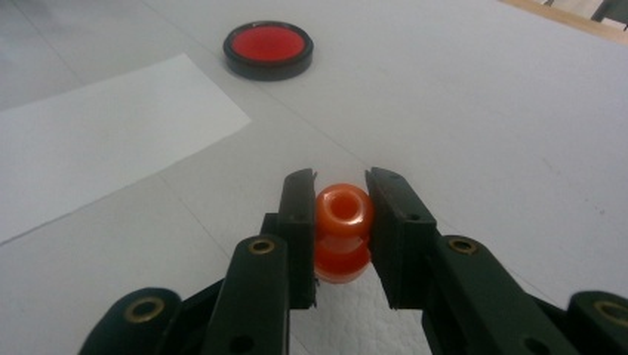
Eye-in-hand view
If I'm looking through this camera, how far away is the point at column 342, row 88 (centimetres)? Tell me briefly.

About 23.6 cm.

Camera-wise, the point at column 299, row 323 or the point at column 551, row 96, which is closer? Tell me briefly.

The point at column 299, row 323, I think.

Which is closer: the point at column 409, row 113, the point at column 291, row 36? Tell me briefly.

The point at column 409, row 113.

